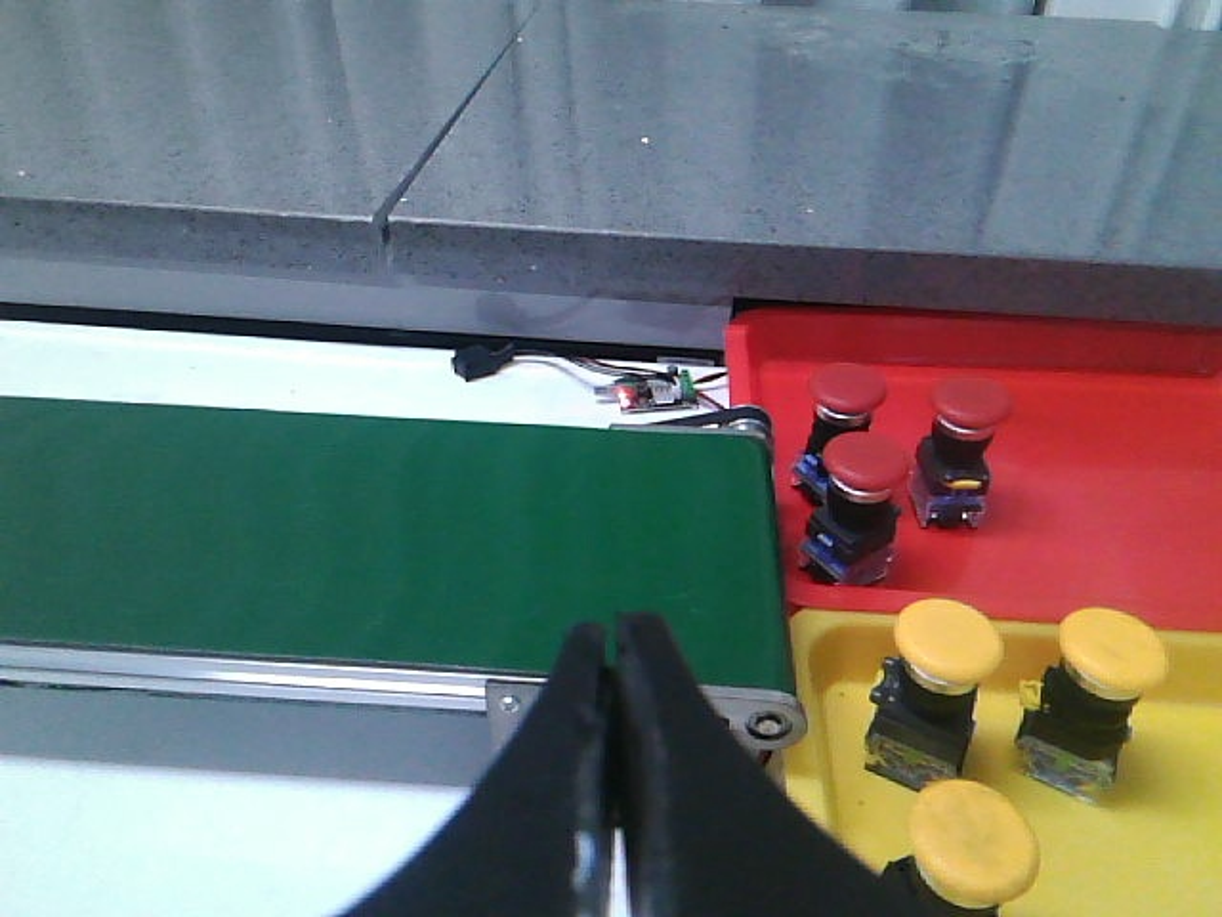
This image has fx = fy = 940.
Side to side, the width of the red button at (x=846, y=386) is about 3.5 cm.
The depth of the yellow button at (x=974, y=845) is 28.0 cm.
